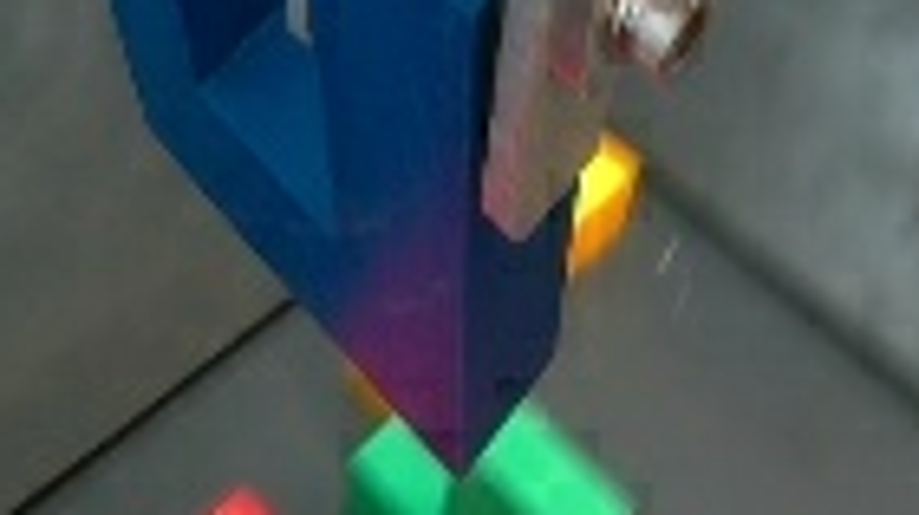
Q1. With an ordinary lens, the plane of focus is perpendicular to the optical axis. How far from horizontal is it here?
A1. roughly 50 deg

